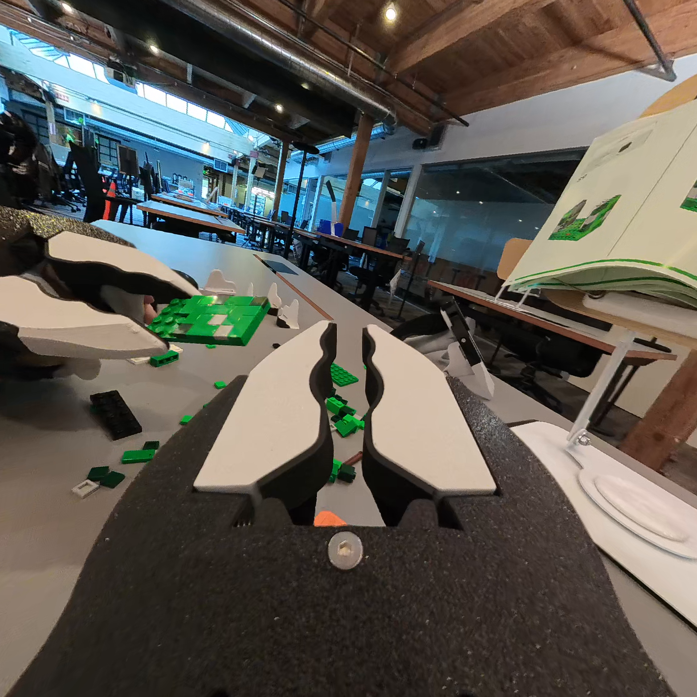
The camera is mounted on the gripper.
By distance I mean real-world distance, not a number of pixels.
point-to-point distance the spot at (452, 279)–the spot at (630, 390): 2.81 m
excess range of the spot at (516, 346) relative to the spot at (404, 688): 2.06 m
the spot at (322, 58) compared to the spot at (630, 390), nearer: the spot at (630, 390)
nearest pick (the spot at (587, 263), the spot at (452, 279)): the spot at (587, 263)
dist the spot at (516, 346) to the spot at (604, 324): 0.69 m
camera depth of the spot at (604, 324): 2.13 m
